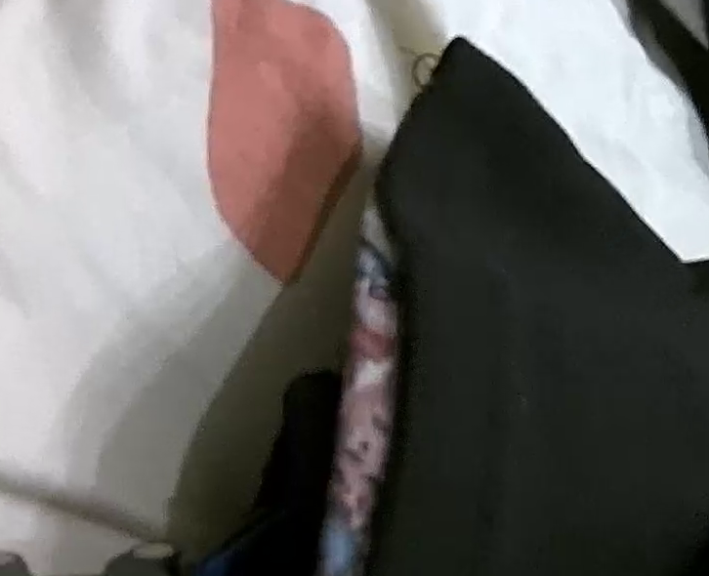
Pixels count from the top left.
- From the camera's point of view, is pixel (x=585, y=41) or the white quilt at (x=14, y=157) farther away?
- pixel (x=585, y=41)
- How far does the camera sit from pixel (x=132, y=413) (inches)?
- around 5.6 in
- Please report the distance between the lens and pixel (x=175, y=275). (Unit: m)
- around 0.158 m
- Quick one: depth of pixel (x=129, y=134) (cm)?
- around 16.3 cm
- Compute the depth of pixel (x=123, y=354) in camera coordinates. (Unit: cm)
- around 14.6 cm
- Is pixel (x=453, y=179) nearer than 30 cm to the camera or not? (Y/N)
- Y
